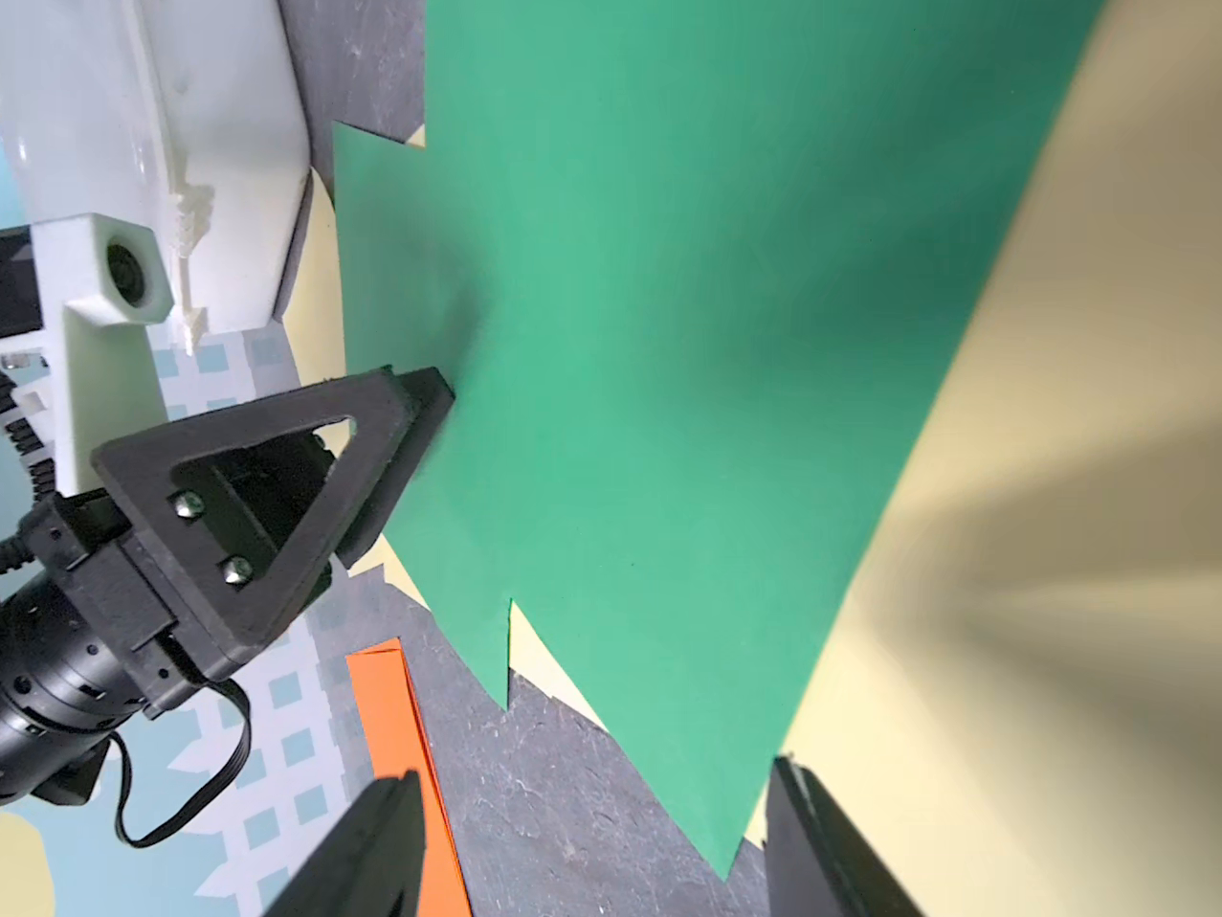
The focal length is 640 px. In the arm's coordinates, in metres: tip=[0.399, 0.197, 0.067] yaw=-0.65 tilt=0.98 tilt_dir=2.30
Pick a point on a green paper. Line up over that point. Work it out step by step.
Green paper: at (689, 231)
Going straight down, the gripper lands at: (826, 690)
Error right in the picture ≈ -0.042 m
Error up in the picture ≈ 0.080 m
Picture right, in the arm's axes = (cos(yaw), sin(yaw)) = (cos(-0.65), sin(-0.65)) = (0.796, -0.605)
Picture up, in the arm's axes = (-sin(yaw), cos(yaw)) = (0.605, 0.796)
Move = error right × picture right + error up × picture up = -0.042 × (0.796, -0.605) + 0.080 × (0.605, 0.796) = (0.015, 0.089) m
New position = tip + move = (0.399, 0.197) + (0.015, 0.089) = (0.414, 0.286) m
Length of the move = √(0.015² + 0.089²) = 0.090 m
Already lined up (within 0.02 m)? 0.090 ≥ 0.02, so no
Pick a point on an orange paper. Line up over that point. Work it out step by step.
Orange paper: at (396, 705)
Going straight down, the gripper lands at: (826, 690)
Error right in the picture ≈ -0.297 m
Error up in the picture ≈ -0.189 m
Picture right, in the arm's axes = (cos(yaw), sin(yaw)) = (cos(-0.65), sin(-0.65)) = (0.796, -0.605)
Picture up, in the arm's axes = (-sin(yaw), cos(yaw)) = (0.605, 0.796)
Move = error right × picture right + error up × picture up = -0.297 × (0.796, -0.605) + (-0.189) × (0.605, 0.796) = (-0.351, 0.029) m
New position = tip + move = (0.399, 0.197) + (-0.351, 0.029) = (0.048, 0.226) m
Length of the move = √((-0.351)² + 0.029²) = 0.352 m
Already lined up (within 0.02 m)? 0.352 ≥ 0.02, so no
